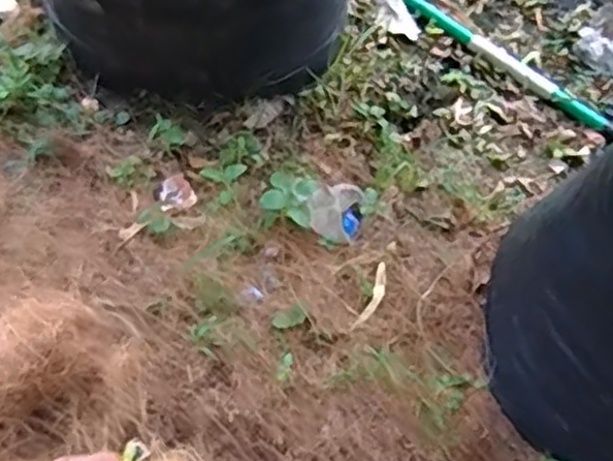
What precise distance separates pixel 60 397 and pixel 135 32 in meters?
0.38

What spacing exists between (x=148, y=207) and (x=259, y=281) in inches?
6.00

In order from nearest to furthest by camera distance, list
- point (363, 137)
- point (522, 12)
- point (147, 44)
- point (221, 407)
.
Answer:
1. point (221, 407)
2. point (147, 44)
3. point (363, 137)
4. point (522, 12)

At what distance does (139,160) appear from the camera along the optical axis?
0.81m

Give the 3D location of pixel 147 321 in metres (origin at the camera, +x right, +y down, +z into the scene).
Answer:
(-0.157, 0.089, 0.714)

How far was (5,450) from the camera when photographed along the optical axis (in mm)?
581

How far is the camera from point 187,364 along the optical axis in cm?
70.3

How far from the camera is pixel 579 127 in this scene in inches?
38.49

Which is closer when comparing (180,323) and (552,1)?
(180,323)

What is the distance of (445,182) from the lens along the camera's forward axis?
0.88 meters

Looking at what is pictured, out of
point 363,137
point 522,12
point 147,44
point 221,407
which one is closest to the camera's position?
point 221,407

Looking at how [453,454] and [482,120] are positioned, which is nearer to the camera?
[453,454]

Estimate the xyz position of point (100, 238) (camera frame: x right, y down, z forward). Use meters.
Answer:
(-0.217, 0.008, 0.755)

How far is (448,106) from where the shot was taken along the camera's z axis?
96.4cm

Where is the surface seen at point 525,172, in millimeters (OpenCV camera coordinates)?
(266, -74, 933)

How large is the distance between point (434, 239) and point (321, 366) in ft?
0.67

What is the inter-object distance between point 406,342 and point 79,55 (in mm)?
508

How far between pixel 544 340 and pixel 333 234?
227 mm

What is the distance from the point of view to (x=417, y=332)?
779mm

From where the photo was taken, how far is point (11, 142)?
783 mm

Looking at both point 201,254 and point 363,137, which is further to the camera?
point 363,137

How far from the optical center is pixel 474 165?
0.92 m

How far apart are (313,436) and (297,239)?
0.20 m
